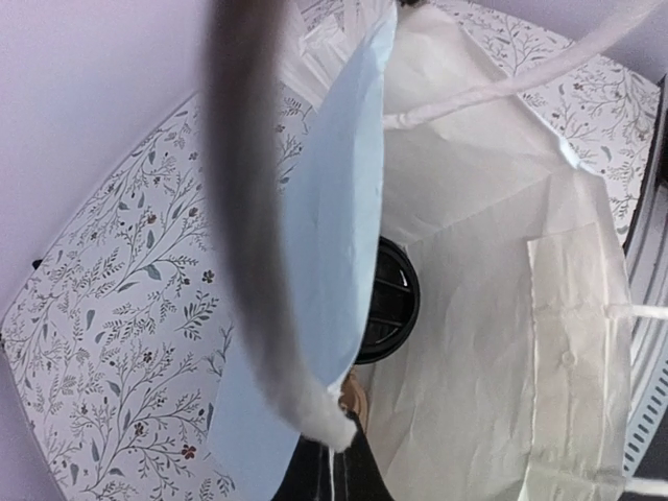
If I'm looking through this camera, how far away is pixel column 171, row 254 (cm)? Leave out the unit. Answer: 43.9
Say the depth of pixel column 193, row 445. (Unit: cm) Leave out the unit. Answer: 32.5
How much distance separates the camera from pixel column 125, row 305 (cm)? Leave out the unit. Answer: 42.1
Which of these two is further from the camera: pixel column 146, row 118, pixel column 93, row 407? Answer: pixel column 146, row 118
How far off is pixel column 203, row 303 from whoever took this picture (cm)? Leave out the unit. Answer: 39.8
What distance separates pixel column 96, row 216 from the camera (cm)? Leave out the unit. Answer: 51.1
how far is pixel column 96, row 216 from pixel column 93, row 407 in real life
(Unit: cm) Leave out the unit. Answer: 31.2
